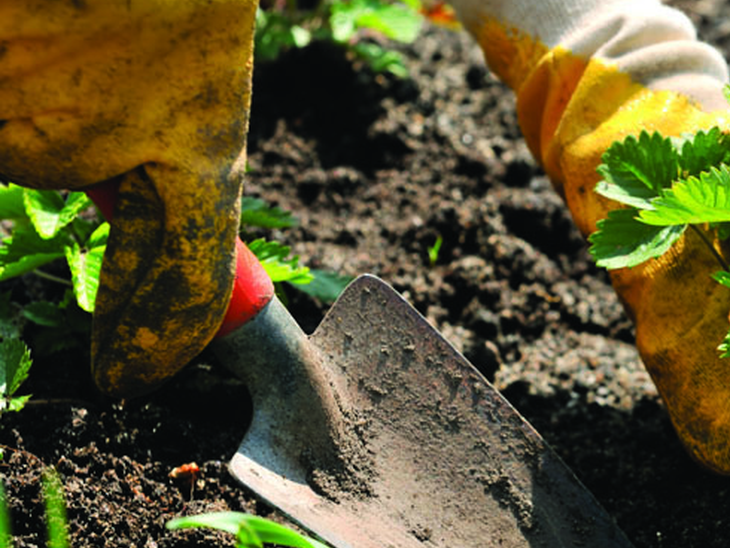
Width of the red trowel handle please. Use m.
0.029
